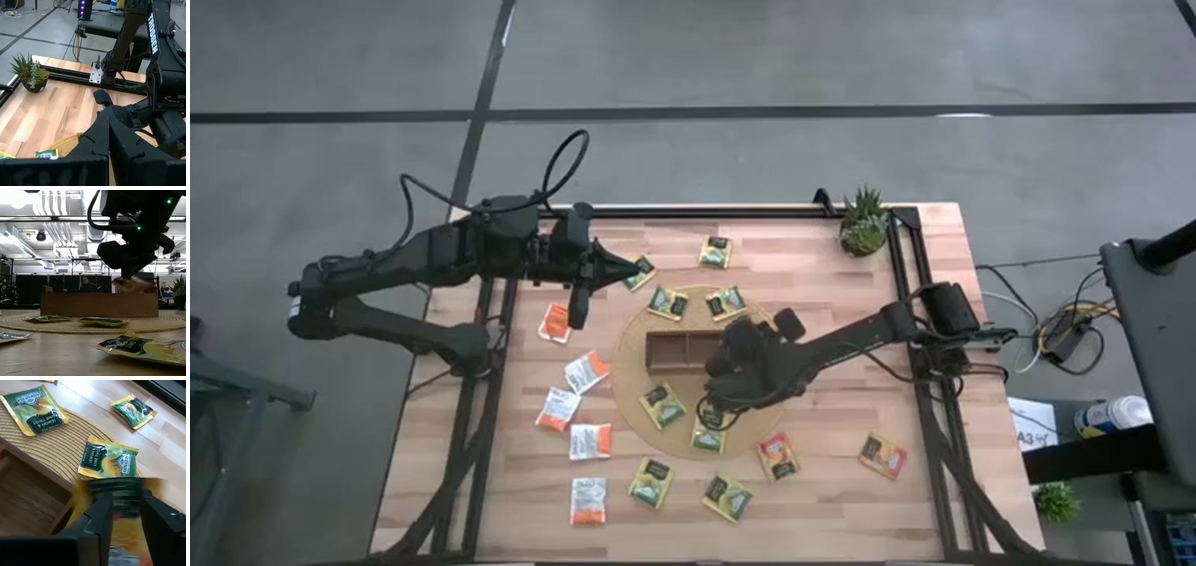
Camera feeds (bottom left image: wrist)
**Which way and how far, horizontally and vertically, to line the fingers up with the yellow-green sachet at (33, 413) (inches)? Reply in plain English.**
The alignment correction needed for the yellow-green sachet at (33, 413) in the end effector's frame is 4.7 inches to the left and 1.9 inches up.

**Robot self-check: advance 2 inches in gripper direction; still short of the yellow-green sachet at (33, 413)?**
Yes

